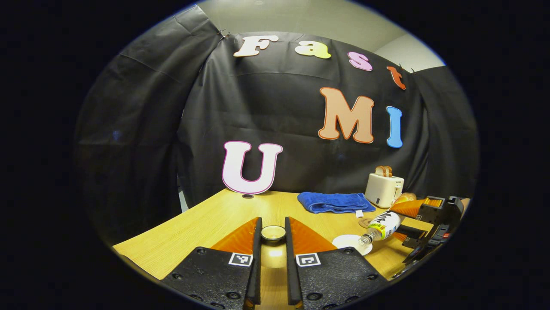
Say which is more distant from the camera: point (337, 64) or point (235, 217).
A: point (235, 217)
B: point (337, 64)
B: point (337, 64)

Say which is more distant from the camera: point (304, 195) or point (245, 179).
A: point (245, 179)
B: point (304, 195)
A: point (245, 179)

Please verify whether the lens is less than 43 centimetres from point (320, 67).
A: Yes
B: No
B: No

Could you estimate how far point (171, 181) is from the camera?
A: 115.8 centimetres
B: 57.6 centimetres
B: 57.6 centimetres

So how far away from us is point (336, 137) in this picture?
A: 64.7 centimetres
B: 105.7 centimetres
C: 172.4 centimetres
D: 39.7 centimetres
A: 64.7 centimetres

